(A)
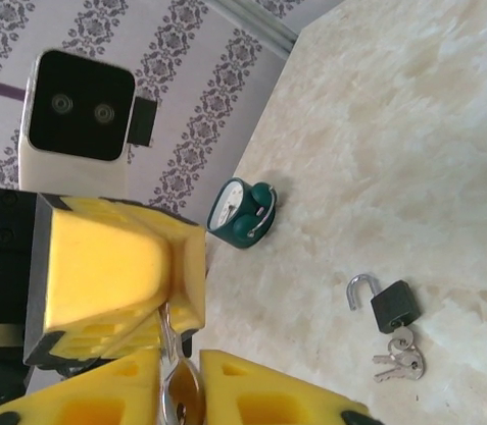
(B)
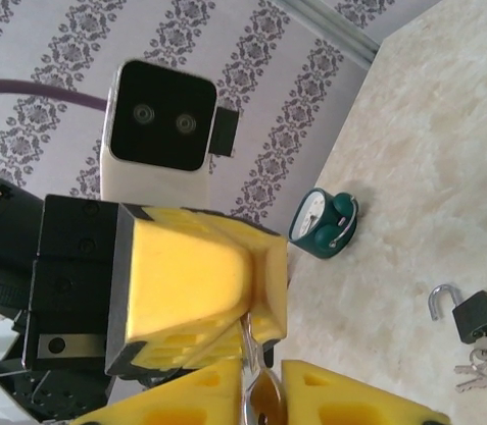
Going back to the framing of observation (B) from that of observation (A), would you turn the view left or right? left
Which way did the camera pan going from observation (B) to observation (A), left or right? right
